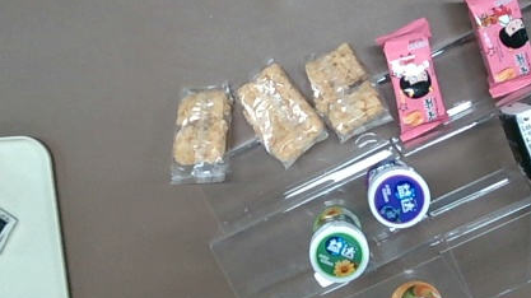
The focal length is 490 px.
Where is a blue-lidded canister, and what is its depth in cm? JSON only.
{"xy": [399, 198], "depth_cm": 44.3}
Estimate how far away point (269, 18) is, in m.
0.590
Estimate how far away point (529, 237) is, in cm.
49.4
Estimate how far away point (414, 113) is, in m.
0.536
